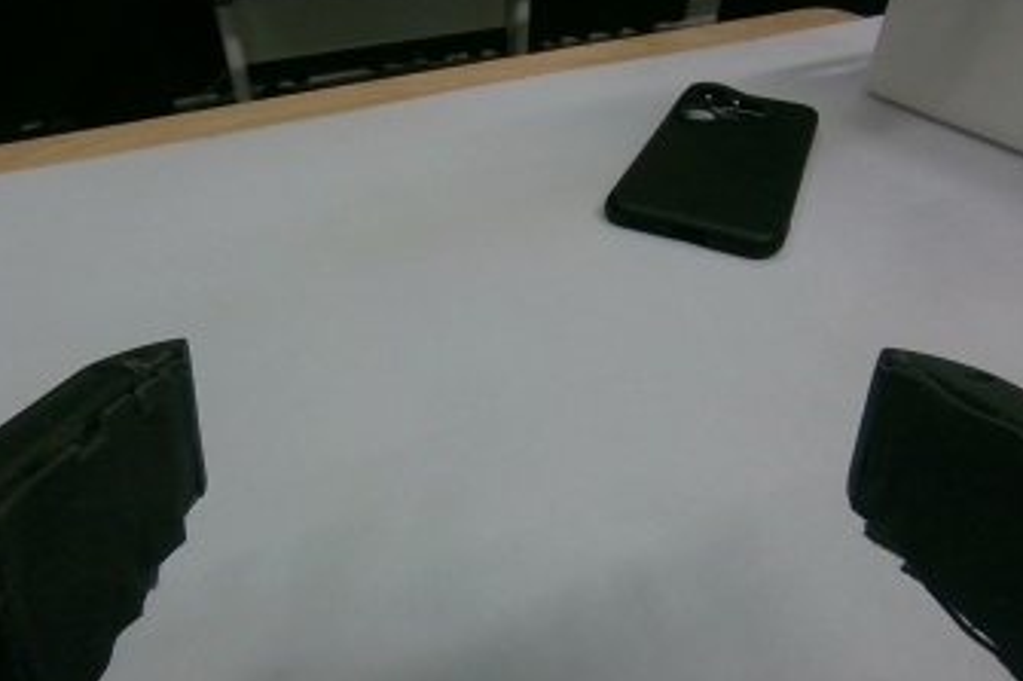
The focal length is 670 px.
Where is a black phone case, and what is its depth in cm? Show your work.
Pixel: (703, 190)
Edge pixels: (645, 149), (799, 187)
Size in the image = √((799 - 645)² + (187 - 149)²) = 159 px
Actual size ≈ 7.4 cm
Depth = focal length × actual size / size in the image = 670 × 7.4 / 159 = 31.2 cm
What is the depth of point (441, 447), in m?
0.202
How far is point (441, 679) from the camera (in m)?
0.151
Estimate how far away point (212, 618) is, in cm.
16.2
